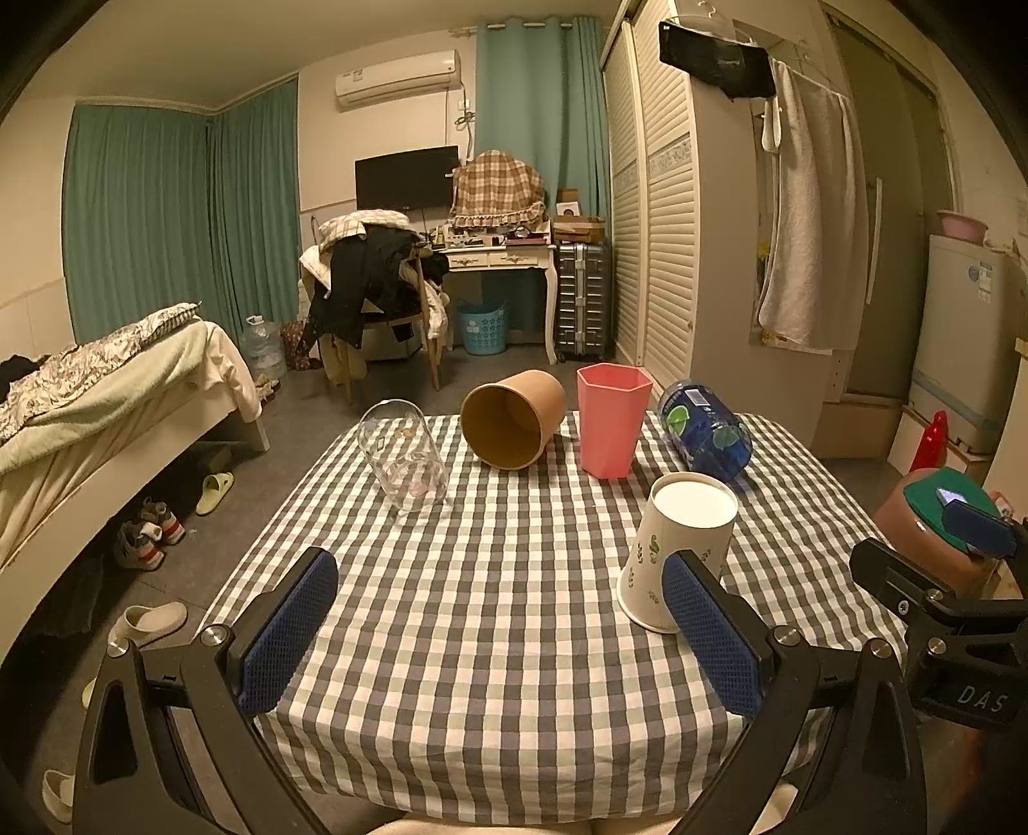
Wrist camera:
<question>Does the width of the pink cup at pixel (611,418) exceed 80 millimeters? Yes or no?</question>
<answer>No</answer>
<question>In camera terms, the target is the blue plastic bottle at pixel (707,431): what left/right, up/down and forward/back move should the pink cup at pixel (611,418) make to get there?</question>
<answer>89 millimeters to the right / 10 millimeters down / 9 millimeters back</answer>
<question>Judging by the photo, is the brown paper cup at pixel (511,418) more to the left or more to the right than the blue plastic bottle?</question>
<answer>Left</answer>
